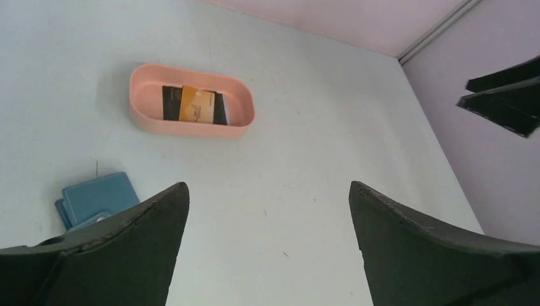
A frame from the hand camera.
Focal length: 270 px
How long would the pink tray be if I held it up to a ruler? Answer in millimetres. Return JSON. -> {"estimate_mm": 191}
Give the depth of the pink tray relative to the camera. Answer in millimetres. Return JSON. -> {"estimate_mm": 422}
